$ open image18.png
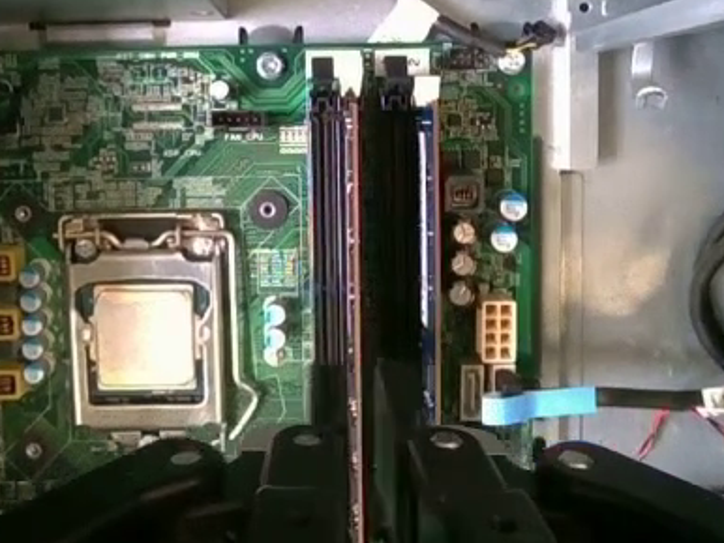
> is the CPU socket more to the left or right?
Left
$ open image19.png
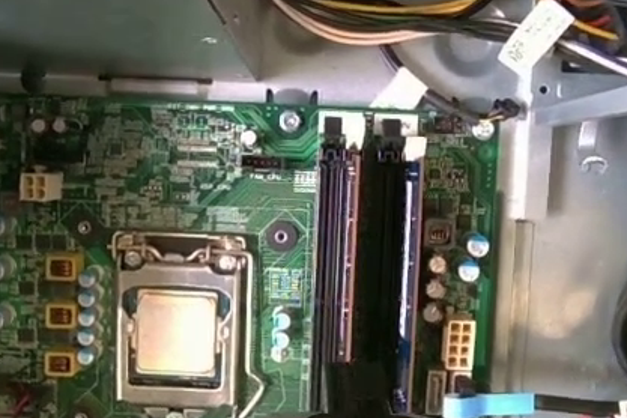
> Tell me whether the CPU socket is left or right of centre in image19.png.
Left
